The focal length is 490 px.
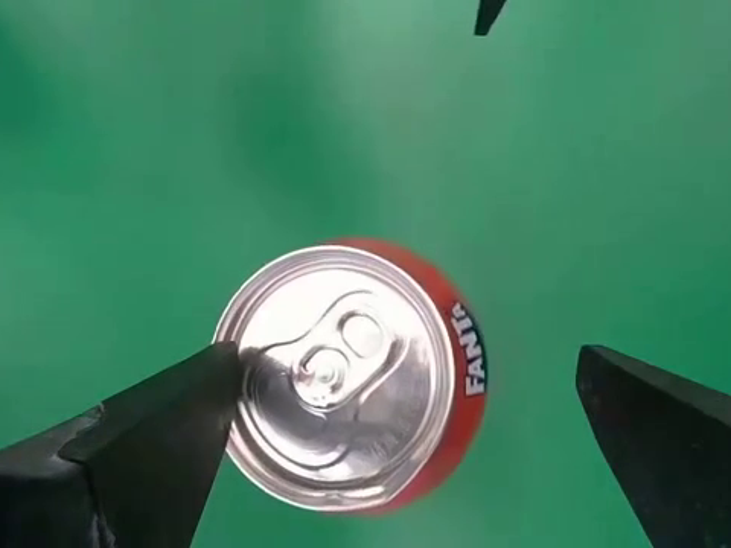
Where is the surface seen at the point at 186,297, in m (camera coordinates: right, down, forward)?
(-0.078, 0.010, 0.216)

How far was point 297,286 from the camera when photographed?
0.11 meters

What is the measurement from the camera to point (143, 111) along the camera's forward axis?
23.0 cm

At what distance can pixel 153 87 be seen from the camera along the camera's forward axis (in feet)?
0.76

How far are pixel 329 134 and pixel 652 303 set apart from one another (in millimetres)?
171

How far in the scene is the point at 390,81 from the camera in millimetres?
242

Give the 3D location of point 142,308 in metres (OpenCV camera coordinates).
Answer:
(-0.097, 0.015, 0.214)

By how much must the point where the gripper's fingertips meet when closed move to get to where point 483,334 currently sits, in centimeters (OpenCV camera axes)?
(4.3, 0.7, 11.3)

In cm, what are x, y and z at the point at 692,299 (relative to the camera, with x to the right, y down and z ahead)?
(15.5, 1.2, 23.1)

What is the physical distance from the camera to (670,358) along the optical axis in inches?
8.88

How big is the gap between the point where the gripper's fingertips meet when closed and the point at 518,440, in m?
0.13

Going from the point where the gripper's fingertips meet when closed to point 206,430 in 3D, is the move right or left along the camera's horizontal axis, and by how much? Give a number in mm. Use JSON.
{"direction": "left", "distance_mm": 39}

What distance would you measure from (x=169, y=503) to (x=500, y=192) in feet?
0.65

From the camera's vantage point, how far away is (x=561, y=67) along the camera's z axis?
0.25 m

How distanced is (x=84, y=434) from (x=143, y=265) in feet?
0.54

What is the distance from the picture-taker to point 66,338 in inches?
8.28

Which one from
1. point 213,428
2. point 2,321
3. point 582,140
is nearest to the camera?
point 213,428

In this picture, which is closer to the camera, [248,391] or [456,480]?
[248,391]

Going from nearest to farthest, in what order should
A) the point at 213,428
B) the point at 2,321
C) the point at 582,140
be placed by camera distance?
the point at 213,428 < the point at 2,321 < the point at 582,140

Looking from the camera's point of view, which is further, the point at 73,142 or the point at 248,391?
the point at 73,142

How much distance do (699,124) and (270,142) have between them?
0.708 ft

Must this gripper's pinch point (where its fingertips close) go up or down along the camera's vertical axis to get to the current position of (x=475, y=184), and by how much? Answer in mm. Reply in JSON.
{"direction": "up", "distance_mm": 62}

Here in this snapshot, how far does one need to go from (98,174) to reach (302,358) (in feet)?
0.55

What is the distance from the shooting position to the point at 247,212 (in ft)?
0.73

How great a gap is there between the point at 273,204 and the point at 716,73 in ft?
0.78

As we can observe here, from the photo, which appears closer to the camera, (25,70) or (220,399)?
(220,399)

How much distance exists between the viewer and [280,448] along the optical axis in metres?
0.11
